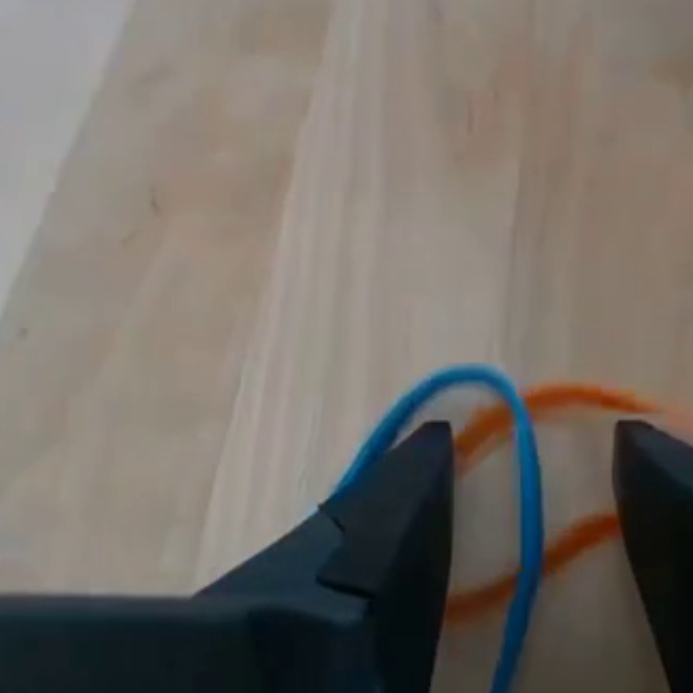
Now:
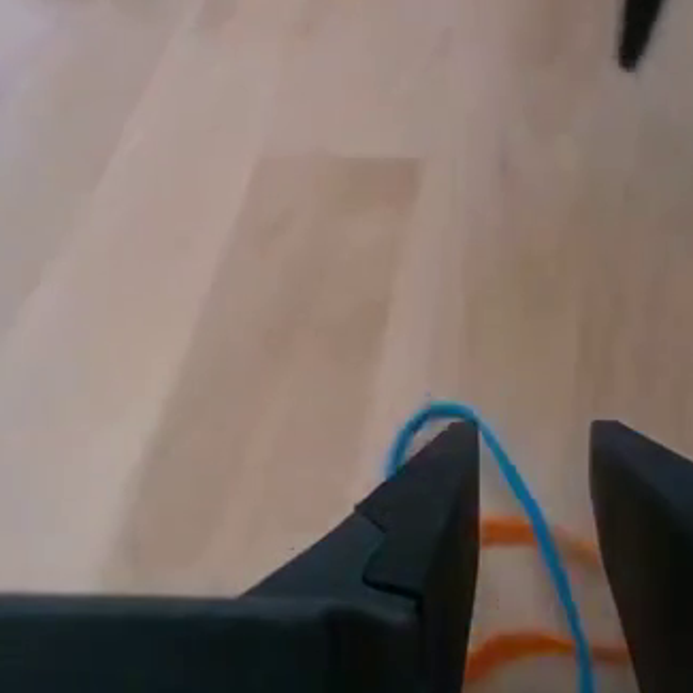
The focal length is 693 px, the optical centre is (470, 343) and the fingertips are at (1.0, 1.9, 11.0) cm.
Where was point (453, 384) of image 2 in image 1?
[366, 266]
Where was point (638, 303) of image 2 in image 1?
[583, 162]
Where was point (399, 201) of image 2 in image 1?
[306, 44]
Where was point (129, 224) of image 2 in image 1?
out of view
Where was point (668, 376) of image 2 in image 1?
[615, 242]
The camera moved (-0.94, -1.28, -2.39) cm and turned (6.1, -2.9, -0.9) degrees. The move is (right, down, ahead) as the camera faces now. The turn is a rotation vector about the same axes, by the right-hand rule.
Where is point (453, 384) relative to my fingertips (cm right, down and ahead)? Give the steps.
Match in image 1: (366, 266)
Lens distortion: small
Without the rotation = (366, 266) rotated by (-6.1, 2.9, 0.9) degrees = (403, 339)
Parallax in x = 403 − 453 = -50 px
Pixels from centre = 403 − 470 = -67 px
Depth = (focal length × move right − pixels from centre × move ahead) ÷ parallax = (693 × (-0.94) − (-67) × (-2.39)) ÷ (-50) = (-651.42 − 160.13) ÷ (-50) = -811.55 ÷ (-50) = 16.2 cm
Right of the camera = (x − centre x) × depth ÷ focal length = (453 − 470) × 16.2 ÷ 693 = -0.4 cm
Down from the camera = (y − centre y) × depth ÷ focal length = (384 − 343) × 16.2 ÷ 693 = 1.0 cm
From the fingertips = (right, down, depth) − fingertips = (-0.4, 1.0, 16.2) − (1.0, 1.9, 11.0) = (-1.4, -0.9, 5.2) cm
Would closing now pinch that exact spot? no
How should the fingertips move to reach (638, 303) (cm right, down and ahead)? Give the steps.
Match in image 1: (583, 162)
Lens distortion: small
Without the rotation = (583, 162) rotated by (-6.1, 2.9, 0.9) degrees = (619, 240)
Parallax in y = 240 − 303 = -63 px
Pixels from centre = 240 − 343 = -103 px
Depth = (focal length × move down − pixels from centre × move ahead) ÷ parallax = (693 × (-1.28) − (-103) × (-2.39)) ÷ (-63) = (-887.04 − 246.17) ÷ (-63) = -1133.21 ÷ (-63) = 18.0 cm
Right of the camera = (x − centre x) × depth ÷ focal length = (638 − 470) × 18.0 ÷ 693 = 4.4 cm
Down from the camera = (y − centre y) × depth ÷ focal length = (303 − 343) × 18.0 ÷ 693 = -1.0 cm
From the fingertips = (right, down, depth) − fingertips = (4.4, -1.0, 18.0) − (1.0, 1.9, 11.0) = (3.4, -2.9, 7.0) cm
Would closing now pinch that exact spot? no
